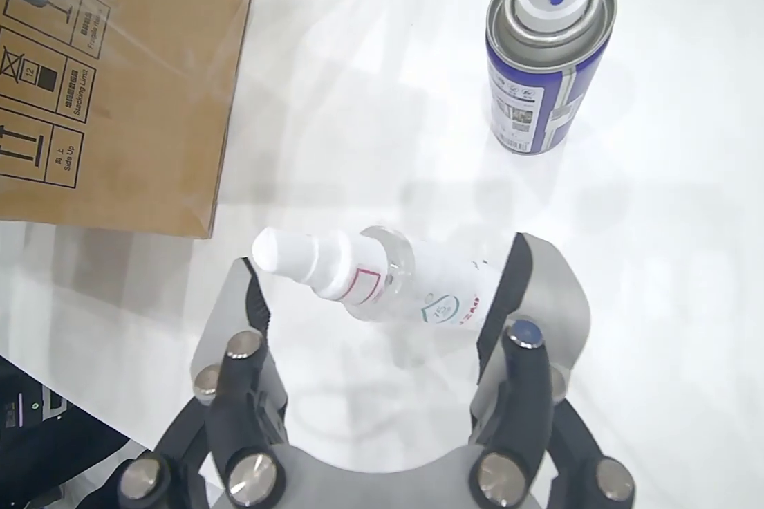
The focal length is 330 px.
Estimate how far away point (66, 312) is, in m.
0.35
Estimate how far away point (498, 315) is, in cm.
9.0
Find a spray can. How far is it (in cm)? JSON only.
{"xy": [552, 12], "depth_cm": 9.7}
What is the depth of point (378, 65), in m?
0.23
